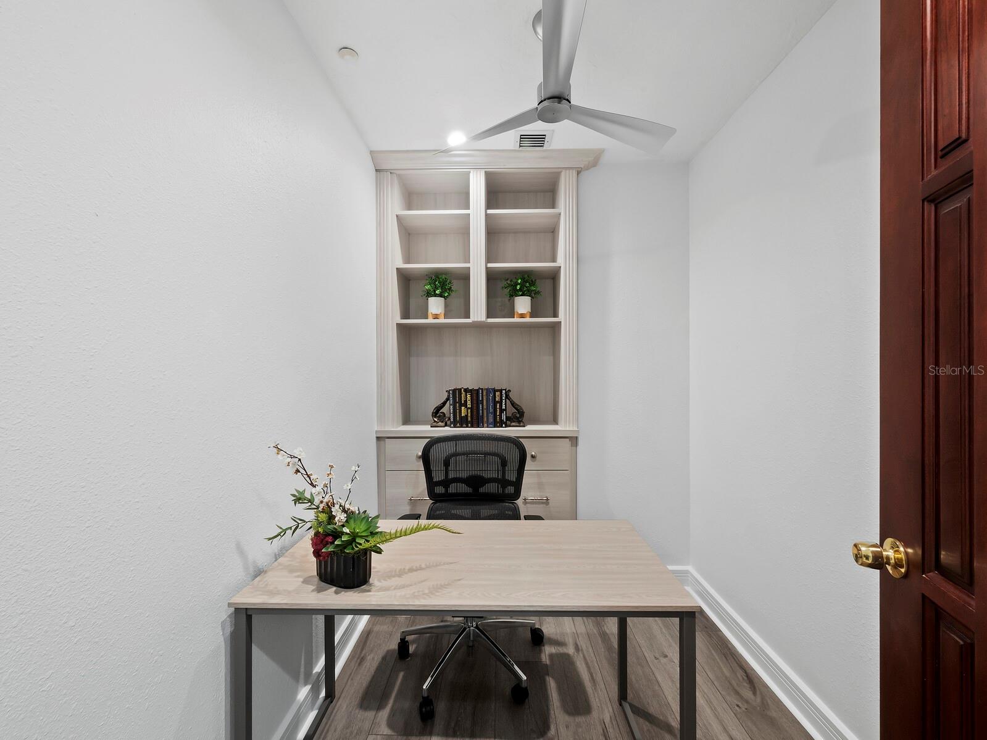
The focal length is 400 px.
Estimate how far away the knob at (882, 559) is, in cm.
78.0
